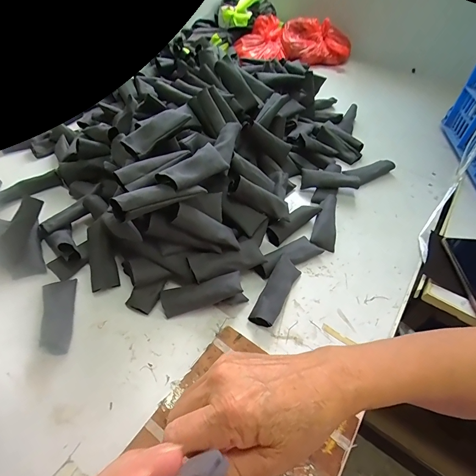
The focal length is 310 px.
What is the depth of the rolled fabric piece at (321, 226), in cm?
51.4
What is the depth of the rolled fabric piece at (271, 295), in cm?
42.3
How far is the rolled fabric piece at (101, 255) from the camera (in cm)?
44.2
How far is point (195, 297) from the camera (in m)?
0.397
